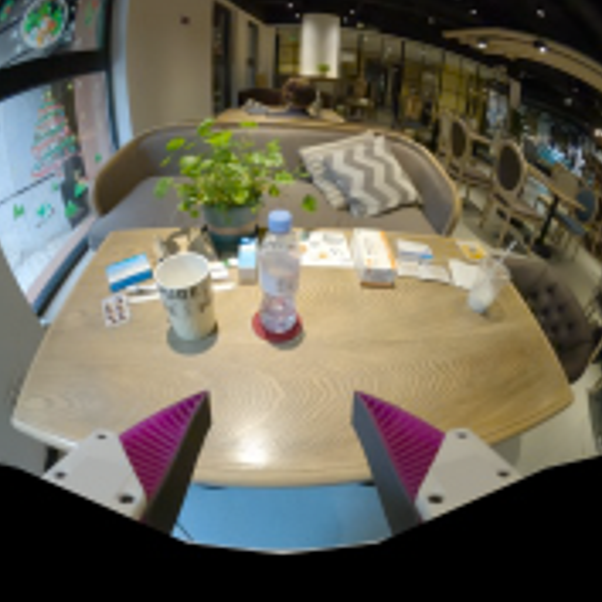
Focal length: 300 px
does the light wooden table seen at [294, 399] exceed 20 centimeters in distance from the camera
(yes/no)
Yes.
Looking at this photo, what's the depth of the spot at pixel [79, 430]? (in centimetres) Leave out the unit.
33.6
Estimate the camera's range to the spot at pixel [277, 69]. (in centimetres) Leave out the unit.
458.6
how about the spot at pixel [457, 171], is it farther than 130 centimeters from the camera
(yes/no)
Yes.
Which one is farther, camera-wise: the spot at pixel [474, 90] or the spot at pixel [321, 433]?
spot at pixel [474, 90]
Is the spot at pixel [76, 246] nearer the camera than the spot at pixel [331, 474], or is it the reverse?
spot at pixel [331, 474]
